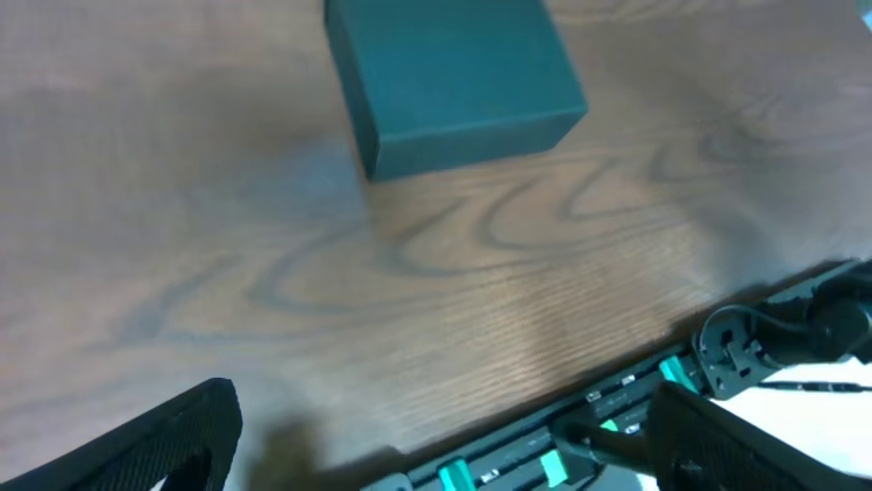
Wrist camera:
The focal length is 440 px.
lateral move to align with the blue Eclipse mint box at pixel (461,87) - 2 cm right.
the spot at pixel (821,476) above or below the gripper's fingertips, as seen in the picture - Below.
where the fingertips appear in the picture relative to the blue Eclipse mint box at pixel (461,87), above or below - Below.
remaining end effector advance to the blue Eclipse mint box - 32 cm.
